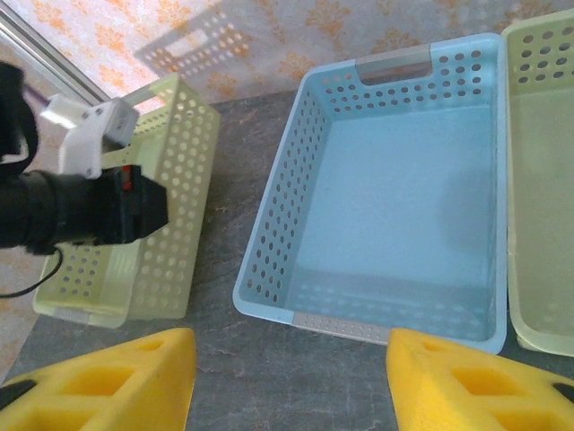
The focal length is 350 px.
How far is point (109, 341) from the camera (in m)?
0.460
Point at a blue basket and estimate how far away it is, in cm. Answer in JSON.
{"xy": [379, 233], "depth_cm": 36.7}
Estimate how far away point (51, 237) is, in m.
0.259
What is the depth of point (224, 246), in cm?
45.4
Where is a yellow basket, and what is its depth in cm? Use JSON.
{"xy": [541, 42], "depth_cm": 32.7}
